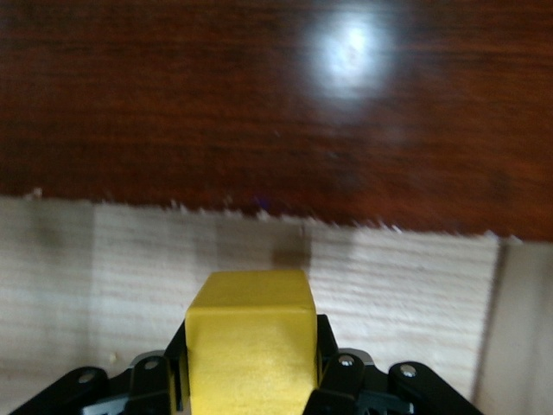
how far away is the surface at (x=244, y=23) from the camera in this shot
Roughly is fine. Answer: 11cm.
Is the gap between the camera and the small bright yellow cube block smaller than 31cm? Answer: Yes.
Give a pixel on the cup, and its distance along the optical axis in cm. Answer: No cup visible.
